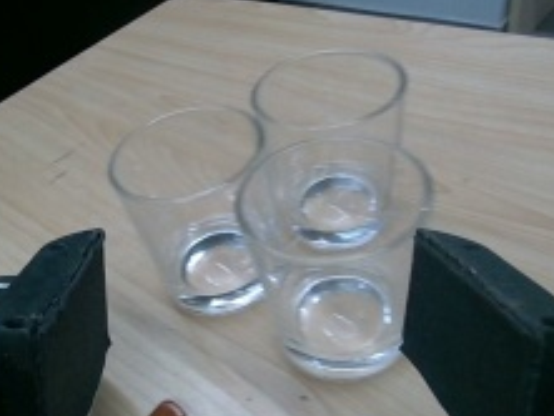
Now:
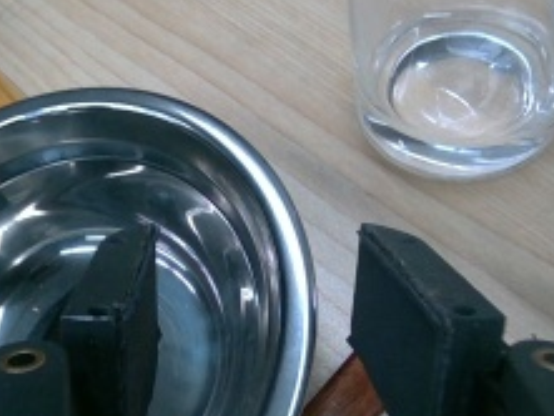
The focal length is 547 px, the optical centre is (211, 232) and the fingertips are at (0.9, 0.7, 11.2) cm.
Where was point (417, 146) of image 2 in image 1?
[199, 298]
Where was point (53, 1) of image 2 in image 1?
out of view
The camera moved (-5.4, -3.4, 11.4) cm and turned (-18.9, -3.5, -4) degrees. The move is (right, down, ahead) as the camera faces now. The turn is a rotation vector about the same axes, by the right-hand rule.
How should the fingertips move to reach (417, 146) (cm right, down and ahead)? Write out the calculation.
Same point in image 1: (199, 298)
Lens distortion: small
Without the rotation = (199, 298) rotated by (18.9, 3.5, 4) degrees = (235, 116)
Shift in x = 235 − 417 = -182 px
Pixels from centre = 235 − 211 = 24 px
Depth = (focal length × move right − pixels from centre × move ahead) / shift = (547 × (-5.4) − 24 × 11.4) / (-182) = (-2953.8 − 273.6) / (-182) = -3227.4 / (-182) = 17.7 cm
Right of the camera = (x − centre x) × depth / focal length = (417 − 211) × 17.7 / 547 = 6.7 cm
Down from the camera = (y − centre y) × depth / focal length = (146 − 232) × 17.7 / 547 = -2.8 cm
From the fingertips = (right, down, depth) − fingertips = (6.7, -2.8, 17.7) − (0.9, 0.7, 11.2) = (5.8, -3.5, 6.5) cm
Between the fingers? no
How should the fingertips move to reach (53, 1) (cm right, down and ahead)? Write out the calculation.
Same point in image 1: out of view, so can't triangulate
Estimated depth ≈ 25.9 cm
Right of the camera ≈ -7.5 cm
Down from the camera ≈ -11.1 cm
From the fingertips = (right, down, depth) − fingertips = (-7.5, -11.1, 25.9) − (0.9, 0.7, 11.2) = (-8.4, -11.8, 14.7) cm
Between the fingers? no
